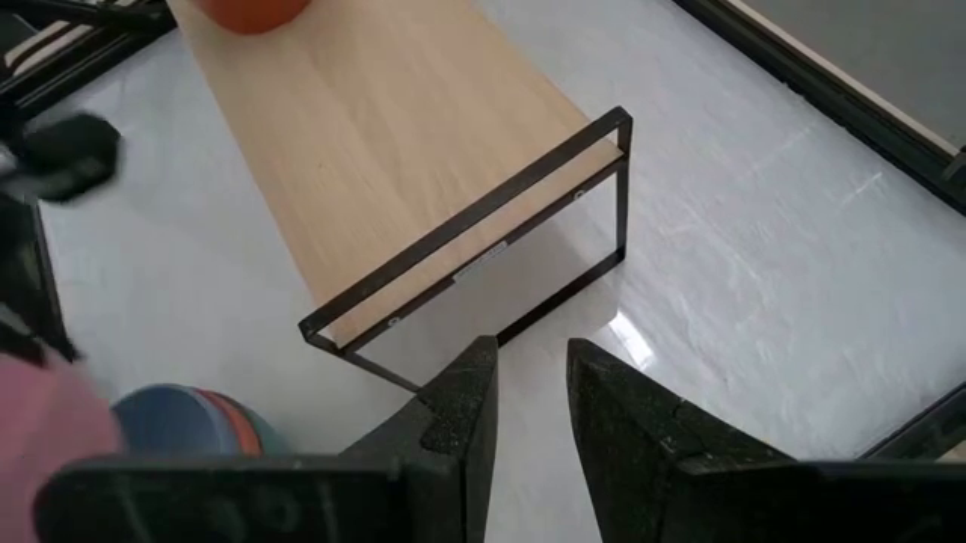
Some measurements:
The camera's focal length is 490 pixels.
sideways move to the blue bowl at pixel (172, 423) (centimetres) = left by 23.4
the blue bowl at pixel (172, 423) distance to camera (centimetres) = 33.6
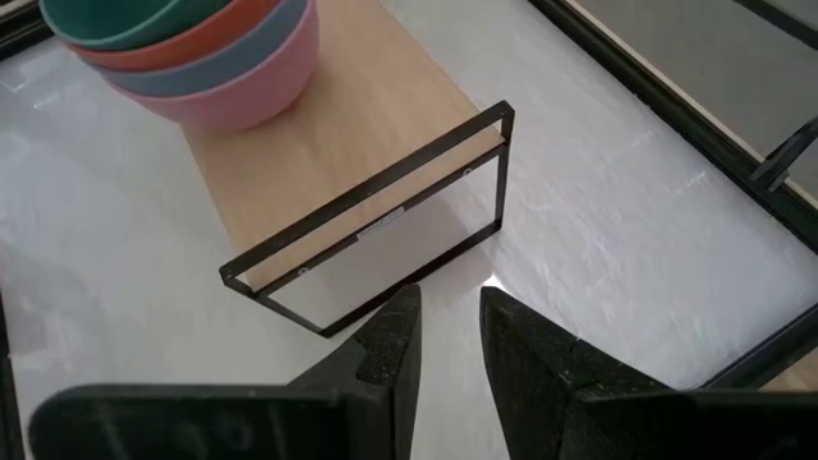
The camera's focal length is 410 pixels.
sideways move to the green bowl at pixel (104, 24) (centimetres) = left by 21.4
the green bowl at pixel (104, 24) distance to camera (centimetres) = 26.4
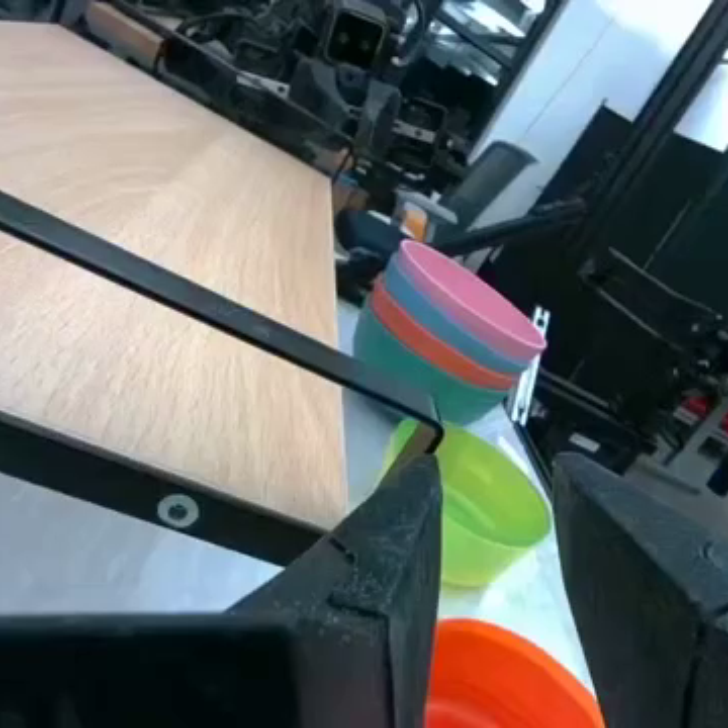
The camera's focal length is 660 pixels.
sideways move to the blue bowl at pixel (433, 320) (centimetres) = left by 1.4
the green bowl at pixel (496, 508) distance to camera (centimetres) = 48.9
